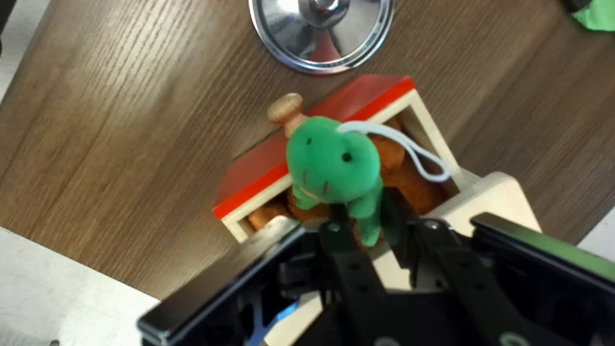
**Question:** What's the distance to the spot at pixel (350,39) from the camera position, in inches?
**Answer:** About 9.5 in.

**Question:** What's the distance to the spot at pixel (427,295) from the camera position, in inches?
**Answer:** About 3.6 in.

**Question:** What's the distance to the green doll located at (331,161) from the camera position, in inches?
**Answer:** About 5.5 in.

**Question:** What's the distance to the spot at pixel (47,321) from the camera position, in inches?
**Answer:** About 40.8 in.

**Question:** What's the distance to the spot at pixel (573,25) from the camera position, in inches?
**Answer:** About 10.2 in.

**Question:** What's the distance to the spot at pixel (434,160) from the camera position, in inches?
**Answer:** About 7.0 in.

